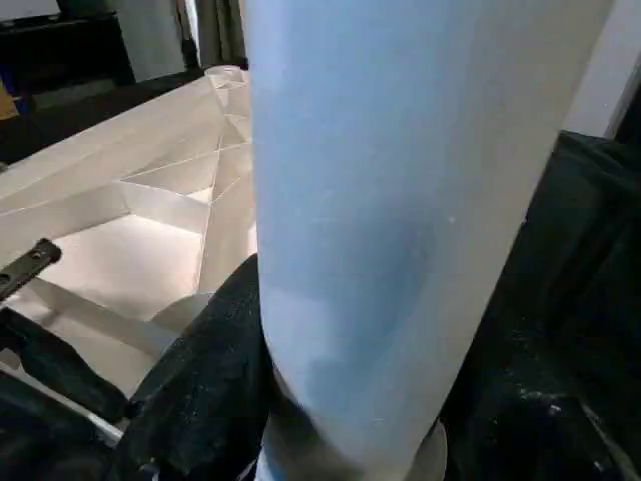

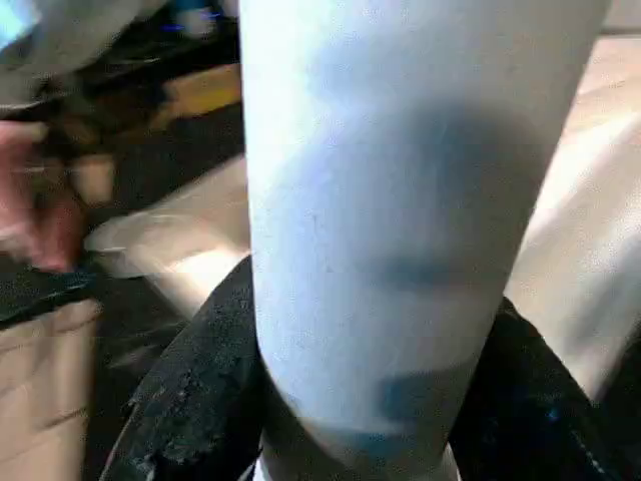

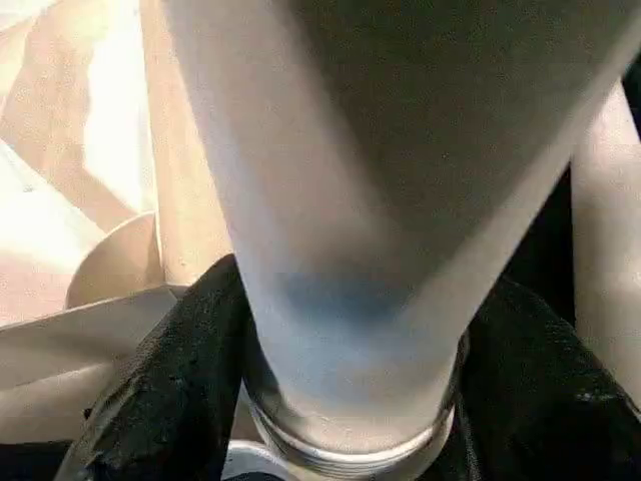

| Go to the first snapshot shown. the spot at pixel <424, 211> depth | 52 millimetres |
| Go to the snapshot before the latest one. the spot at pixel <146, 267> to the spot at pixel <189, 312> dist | 85 millimetres |
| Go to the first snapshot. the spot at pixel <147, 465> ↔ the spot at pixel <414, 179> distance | 52 millimetres |
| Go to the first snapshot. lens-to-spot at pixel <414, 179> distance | 50 millimetres |
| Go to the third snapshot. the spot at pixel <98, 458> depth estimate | 58 millimetres |
